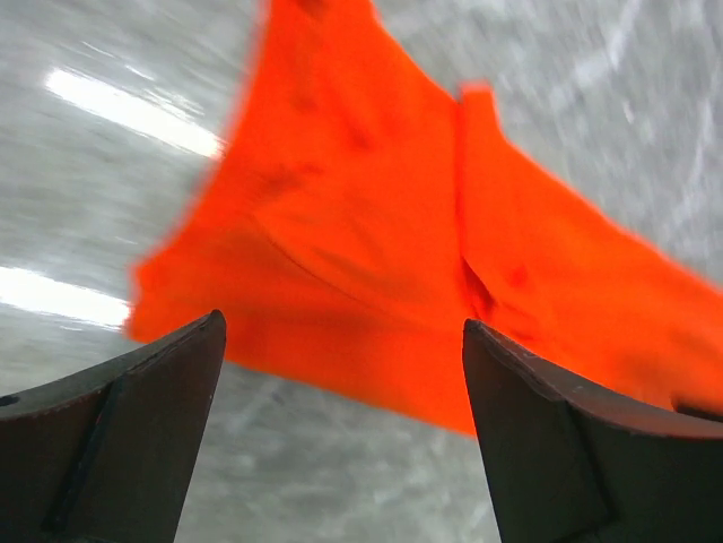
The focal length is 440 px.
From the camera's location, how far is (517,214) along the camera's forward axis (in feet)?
0.921

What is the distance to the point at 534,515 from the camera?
88mm

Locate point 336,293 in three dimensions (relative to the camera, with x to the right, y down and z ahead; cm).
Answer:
(-1.3, 1.1, 24.8)

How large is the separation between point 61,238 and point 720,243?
0.495 meters

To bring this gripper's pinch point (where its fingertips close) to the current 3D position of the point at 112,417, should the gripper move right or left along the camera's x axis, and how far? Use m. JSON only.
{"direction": "left", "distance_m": 0.041}

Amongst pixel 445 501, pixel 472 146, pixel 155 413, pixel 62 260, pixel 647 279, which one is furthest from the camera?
pixel 647 279

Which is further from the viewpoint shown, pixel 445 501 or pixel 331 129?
pixel 445 501

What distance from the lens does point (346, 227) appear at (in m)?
0.239

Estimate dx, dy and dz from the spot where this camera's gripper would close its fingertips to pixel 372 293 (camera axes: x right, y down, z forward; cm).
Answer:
(1.3, -0.7, 10.6)

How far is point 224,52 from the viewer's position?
0.222 meters

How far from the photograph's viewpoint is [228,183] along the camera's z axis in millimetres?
227

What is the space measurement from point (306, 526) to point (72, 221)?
225 mm

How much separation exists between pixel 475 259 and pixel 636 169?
17.3 cm

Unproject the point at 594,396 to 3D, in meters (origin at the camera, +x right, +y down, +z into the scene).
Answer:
(0.045, 0.023, 0.084)

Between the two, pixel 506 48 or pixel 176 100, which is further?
pixel 506 48

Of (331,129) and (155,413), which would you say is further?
(331,129)

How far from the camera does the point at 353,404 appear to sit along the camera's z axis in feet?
0.917

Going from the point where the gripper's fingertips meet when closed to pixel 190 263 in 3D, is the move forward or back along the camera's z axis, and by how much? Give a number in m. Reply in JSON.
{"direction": "forward", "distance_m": 0.063}

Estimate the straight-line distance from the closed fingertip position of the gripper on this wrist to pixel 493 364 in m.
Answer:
0.053

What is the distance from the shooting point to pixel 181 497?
0.383 feet

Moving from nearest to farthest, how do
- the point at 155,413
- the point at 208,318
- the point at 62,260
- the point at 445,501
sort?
1. the point at 155,413
2. the point at 208,318
3. the point at 62,260
4. the point at 445,501

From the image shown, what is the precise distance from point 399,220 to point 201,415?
0.156 meters

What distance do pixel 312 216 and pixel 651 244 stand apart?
11.42 inches

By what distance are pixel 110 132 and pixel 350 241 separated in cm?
12.9

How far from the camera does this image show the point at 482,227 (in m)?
0.271

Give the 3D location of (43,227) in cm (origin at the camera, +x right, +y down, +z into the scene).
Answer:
(-14.9, -2.2, 20.6)

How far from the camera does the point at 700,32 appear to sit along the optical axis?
33.9cm
